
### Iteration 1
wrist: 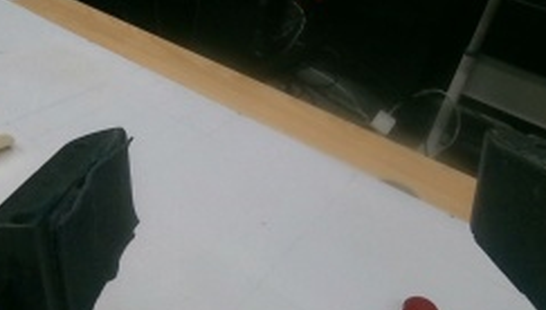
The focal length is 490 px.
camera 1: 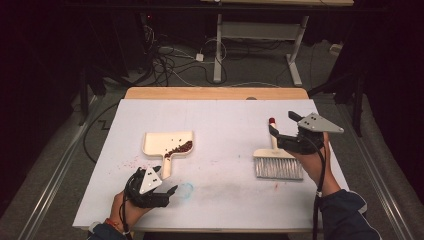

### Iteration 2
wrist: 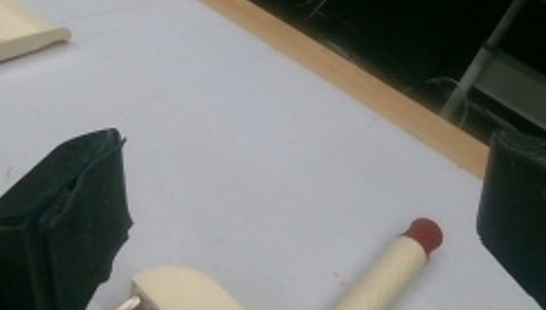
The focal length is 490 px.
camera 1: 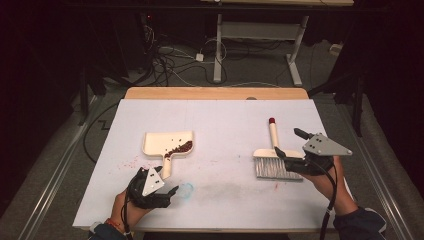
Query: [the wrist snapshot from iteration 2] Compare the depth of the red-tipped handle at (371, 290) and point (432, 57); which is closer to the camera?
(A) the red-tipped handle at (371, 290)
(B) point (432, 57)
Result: A
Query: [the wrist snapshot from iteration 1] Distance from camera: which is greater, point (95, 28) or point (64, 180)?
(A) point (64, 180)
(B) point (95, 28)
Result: B
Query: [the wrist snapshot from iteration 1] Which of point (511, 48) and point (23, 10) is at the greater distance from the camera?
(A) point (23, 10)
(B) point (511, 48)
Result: B
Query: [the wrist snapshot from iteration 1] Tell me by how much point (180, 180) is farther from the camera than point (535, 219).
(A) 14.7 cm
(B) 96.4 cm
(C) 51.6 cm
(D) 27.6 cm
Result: D
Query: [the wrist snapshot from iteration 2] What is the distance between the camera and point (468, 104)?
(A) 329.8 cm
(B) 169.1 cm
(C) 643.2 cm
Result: B
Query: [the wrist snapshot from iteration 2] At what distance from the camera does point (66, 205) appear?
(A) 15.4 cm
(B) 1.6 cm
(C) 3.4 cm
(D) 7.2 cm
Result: D
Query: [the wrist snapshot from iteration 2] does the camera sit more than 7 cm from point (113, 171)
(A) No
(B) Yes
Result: B
